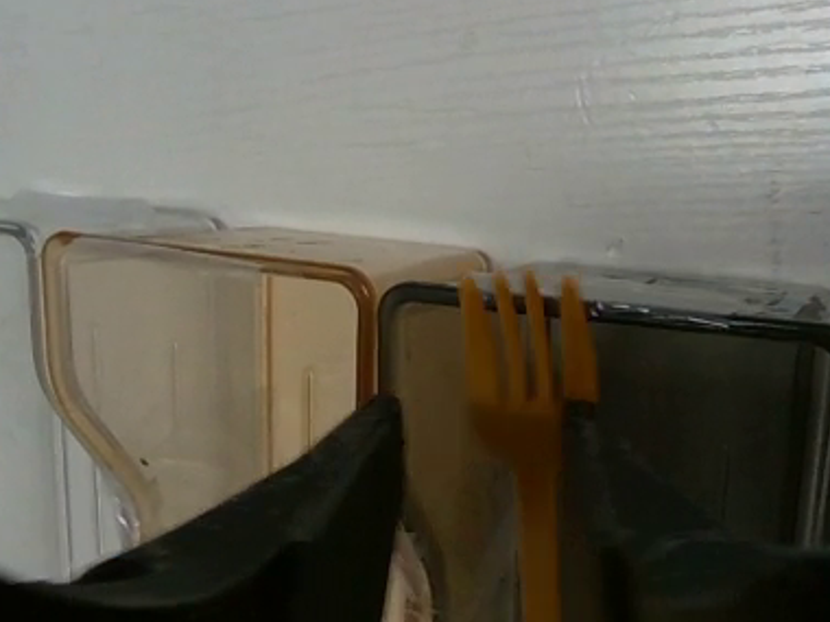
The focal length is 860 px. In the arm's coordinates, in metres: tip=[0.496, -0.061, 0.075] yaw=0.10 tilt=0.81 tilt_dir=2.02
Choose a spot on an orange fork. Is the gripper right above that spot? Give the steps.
Orange fork: pixel (514, 391)
Going straight down, the gripper lands at: (479, 418)
Error right in the picture ≈ 0.007 m
Error up in the picture ≈ 0.006 m
Picture right, in the arm's axes = (cos(yaw), sin(yaw)) = (cos(0.10), sin(0.10)) = (0.995, 0.100)
Picture up, in the arm's axes = (-sin(yaw), cos(yaw)) = (-0.100, 0.995)
Move = error right × picture right + error up × picture up = 0.007 × (0.995, 0.100) + 0.006 × (-0.100, 0.995) = (0.006, 0.007) m
Goal = tip + move = (0.496, -0.061) + (0.006, 0.007) = (0.502, -0.054) m
Distance to move = √(0.006² + 0.007²) = 0.009 m
Lined up (within 0.02 m)? 0.009 < 0.02, so yes
